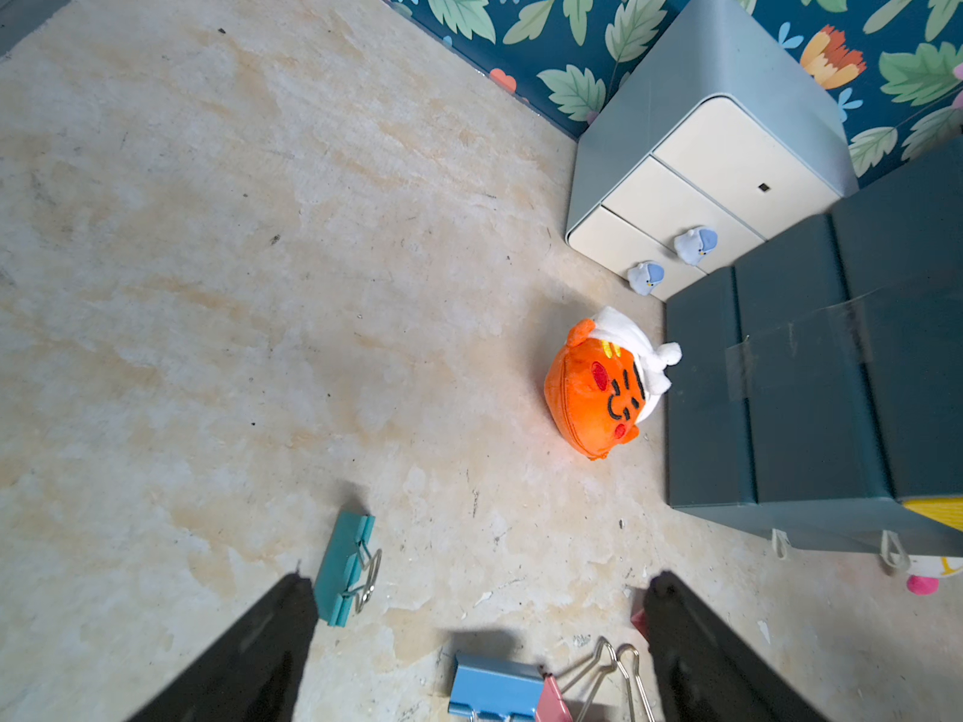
Would you mind estimating how wide the blue binder clip located at <351, 560> is? About 3.1 cm.
For my depth test, please say which of the blue binder clip located at <351, 560> and the drawer located at <656, 201> is the farther object. The drawer.
